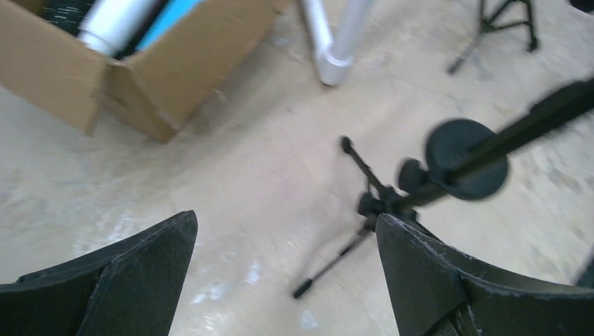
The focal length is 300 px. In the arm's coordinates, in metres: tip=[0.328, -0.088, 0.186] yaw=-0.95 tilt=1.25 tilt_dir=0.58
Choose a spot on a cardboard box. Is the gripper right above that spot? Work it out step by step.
Cardboard box: pixel (153, 87)
Going straight down, the gripper lands at: (274, 260)
Offset right in the image ≈ -0.100 m
Offset up in the image ≈ 0.112 m
Image right, in the arm's axes = (cos(yaw), sin(yaw)) = (cos(-0.95), sin(-0.95)) = (0.582, -0.813)
Image up, in the arm's axes = (-sin(yaw), cos(yaw)) = (0.813, 0.582)
Move = offset right × image right + offset up × image up = -0.100 × (0.582, -0.813) + 0.112 × (0.813, 0.582) = (0.033, 0.146) m
Goal = tip + move = (0.328, -0.088) + (0.033, 0.146) = (0.361, 0.058) m
Length of the move = √(0.033² + 0.146²) = 0.150 m
Lined up (within 0.02 m)? 0.150 ≥ 0.02, so no
